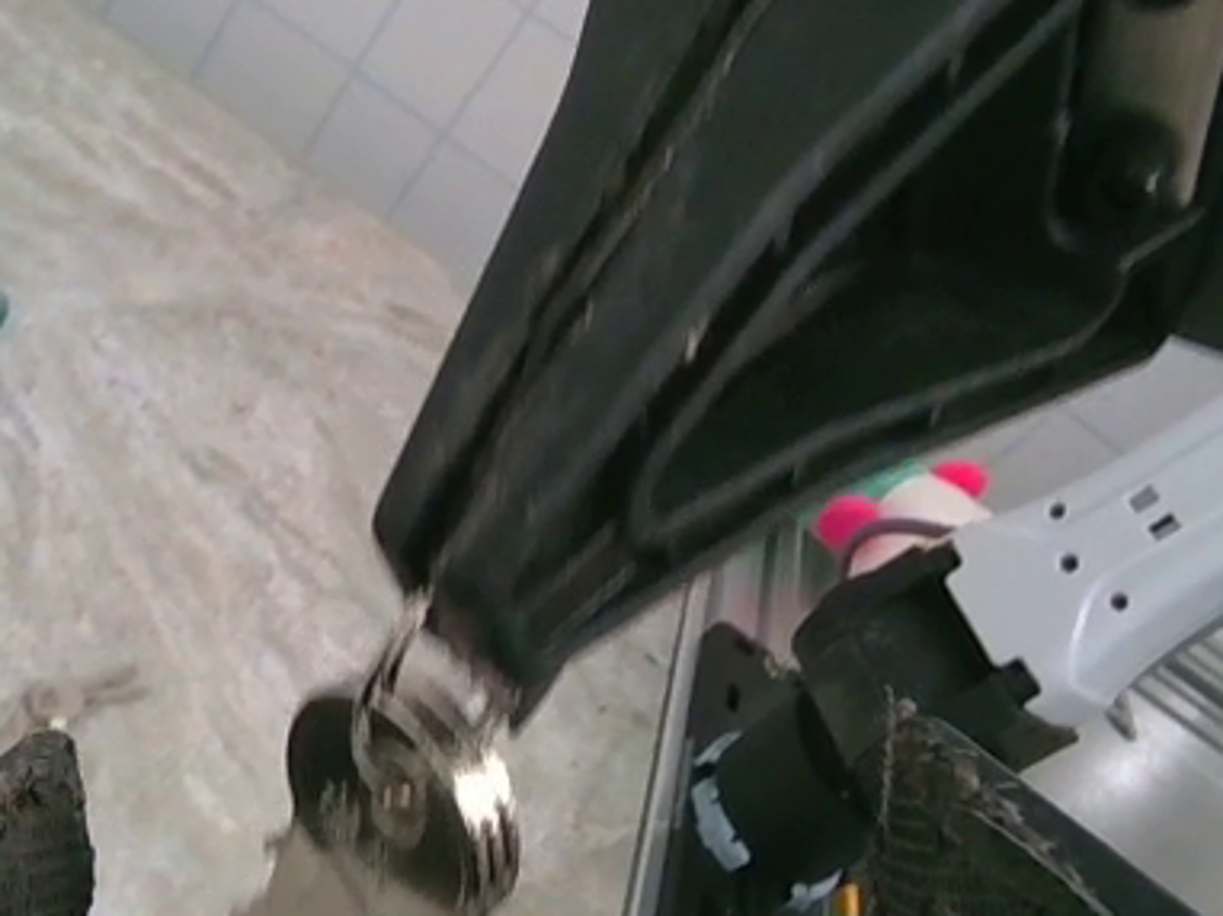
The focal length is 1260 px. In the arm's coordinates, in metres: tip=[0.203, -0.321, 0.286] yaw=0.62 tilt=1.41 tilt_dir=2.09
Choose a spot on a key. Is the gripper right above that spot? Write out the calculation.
Key: pixel (372, 821)
Where the gripper would land: (481, 794)
Error right in the picture ≈ -0.010 m
Error up in the picture ≈ -0.007 m
Picture right, in the arm's axes = (cos(yaw), sin(yaw)) = (cos(0.62), sin(0.62)) = (0.814, 0.581)
Picture up, in the arm's axes = (-sin(yaw), cos(yaw)) = (-0.581, 0.814)
Move = error right × picture right + error up × picture up = -0.010 × (0.814, 0.581) + (-0.007) × (-0.581, 0.814) = (-0.004, -0.012) m
Goal = tip + move = (0.203, -0.321) + (-0.004, -0.012) = (0.199, -0.333) m
Distance to move = √((-0.004)² + (-0.012)²) = 0.013 m
Lined up (within 0.02 m)? 0.013 < 0.02, so yes
